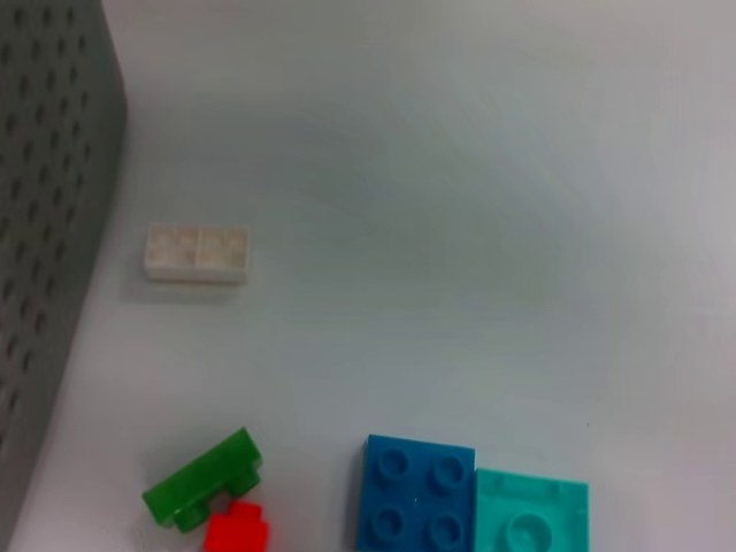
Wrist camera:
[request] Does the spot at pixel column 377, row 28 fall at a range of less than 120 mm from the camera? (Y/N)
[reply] N
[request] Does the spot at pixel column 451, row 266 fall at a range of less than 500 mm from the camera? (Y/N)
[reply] Y
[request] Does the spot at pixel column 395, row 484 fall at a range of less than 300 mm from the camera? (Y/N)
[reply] Y
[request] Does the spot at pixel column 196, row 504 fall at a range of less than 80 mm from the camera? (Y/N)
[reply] N
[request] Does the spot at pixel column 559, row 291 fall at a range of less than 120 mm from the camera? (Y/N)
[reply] N
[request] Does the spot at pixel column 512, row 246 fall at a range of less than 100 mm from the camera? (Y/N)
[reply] N
